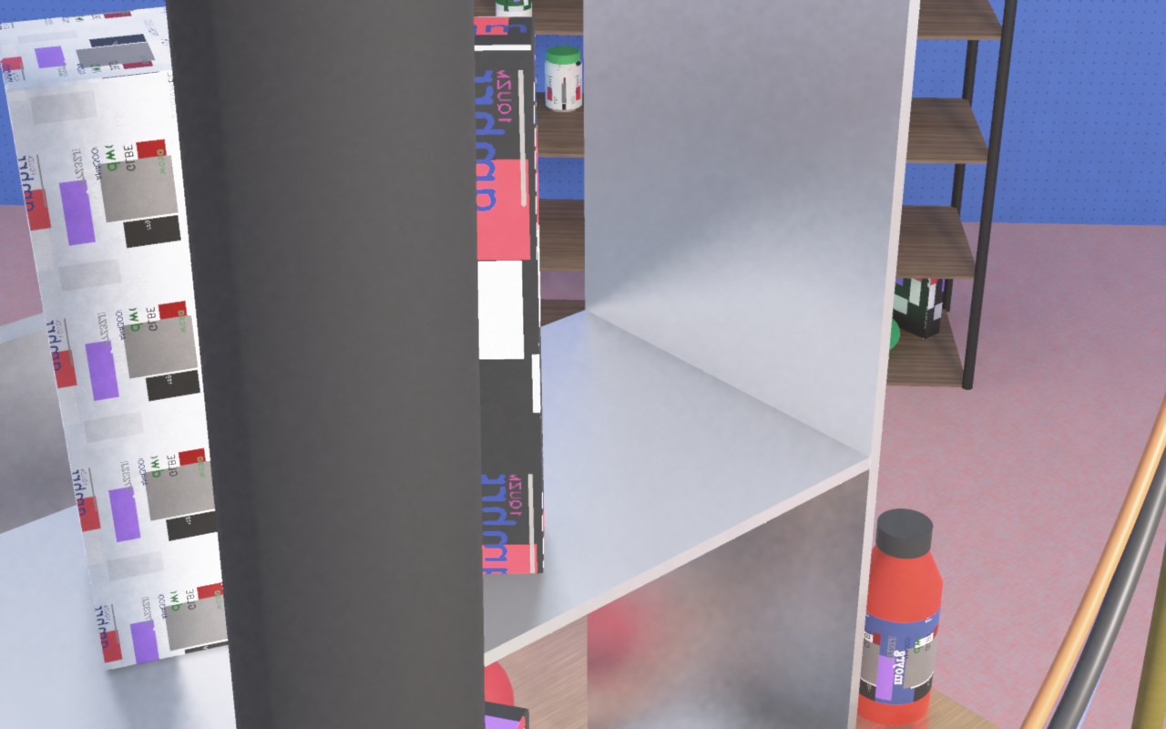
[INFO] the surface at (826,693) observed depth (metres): 0.770
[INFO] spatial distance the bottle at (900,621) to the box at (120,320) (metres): 0.539
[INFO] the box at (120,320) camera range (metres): 0.526
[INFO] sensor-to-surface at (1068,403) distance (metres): 2.744
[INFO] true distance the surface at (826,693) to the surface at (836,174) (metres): 0.245
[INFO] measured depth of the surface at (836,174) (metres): 0.665
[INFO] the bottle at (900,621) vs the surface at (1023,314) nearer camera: bottle at (900,621)
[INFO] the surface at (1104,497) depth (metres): 2.500
